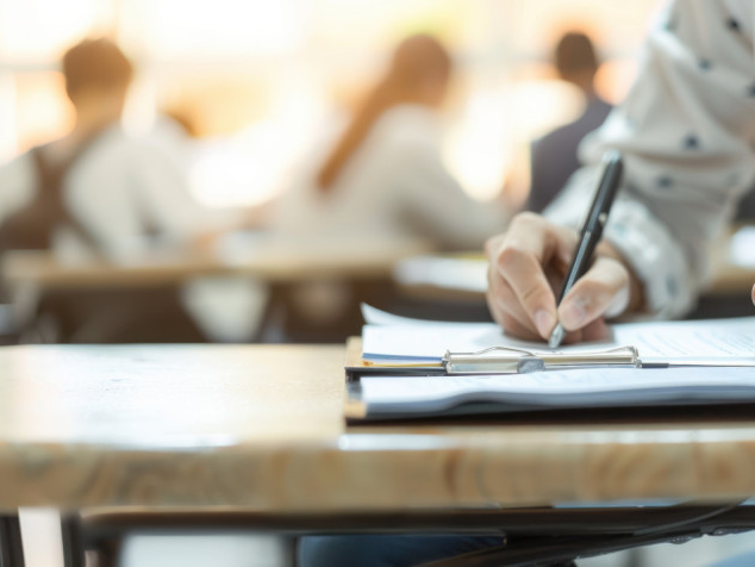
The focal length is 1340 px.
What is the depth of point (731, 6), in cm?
105.2
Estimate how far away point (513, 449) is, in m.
0.556
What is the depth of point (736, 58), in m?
1.077
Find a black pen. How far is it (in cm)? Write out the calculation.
Position in the image: (591, 229)
Edge pixels: (553, 348), (619, 153)
Apparent size = sqrt((619 - 553)^2 + (348 - 153)^2) = 206 px
Physical size: about 13.5 cm
Distance = focal length * physical size / apparent size = 1340 * 13.5 / 206 = 87.8 cm
